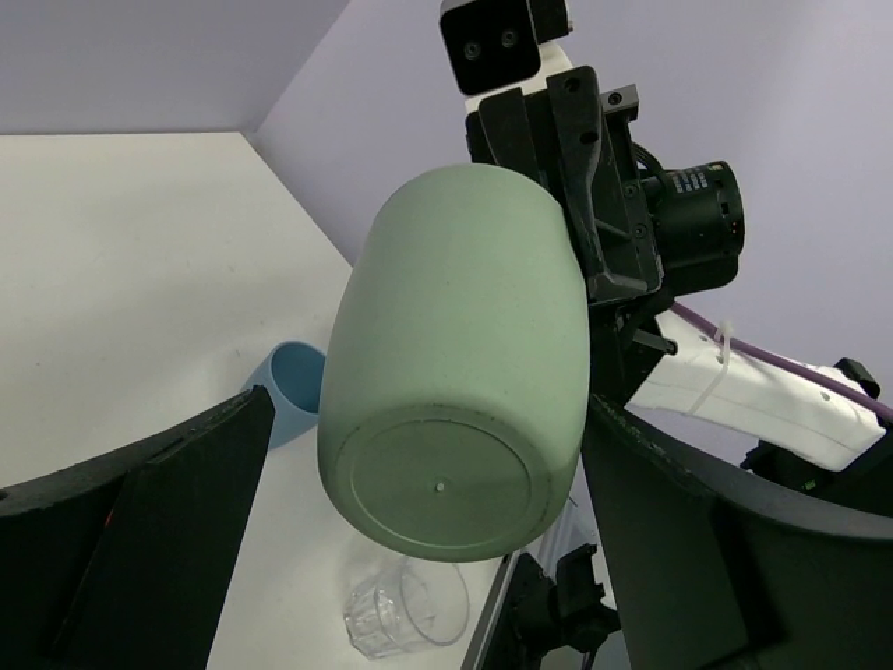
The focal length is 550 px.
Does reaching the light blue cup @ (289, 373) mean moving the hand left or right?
Left
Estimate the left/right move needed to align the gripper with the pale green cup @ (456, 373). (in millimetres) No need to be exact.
Right: 9 mm
